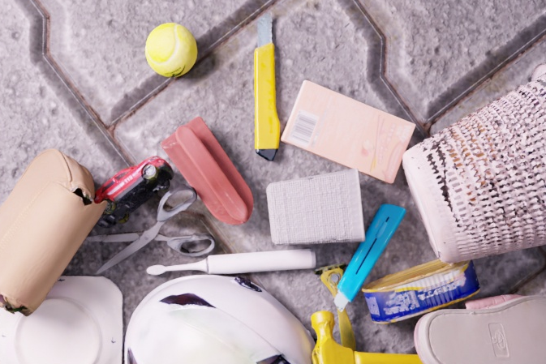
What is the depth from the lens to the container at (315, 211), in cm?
94.0
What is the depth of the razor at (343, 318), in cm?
98.8
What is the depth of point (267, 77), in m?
0.960
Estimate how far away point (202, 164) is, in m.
0.913
